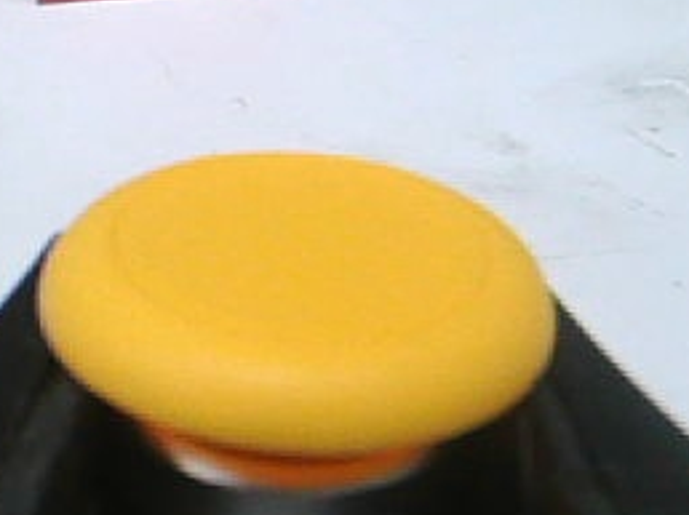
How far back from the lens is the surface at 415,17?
Approximately 302 mm
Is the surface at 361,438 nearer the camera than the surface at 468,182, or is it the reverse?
The surface at 361,438
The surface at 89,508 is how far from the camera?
Approximately 101 mm
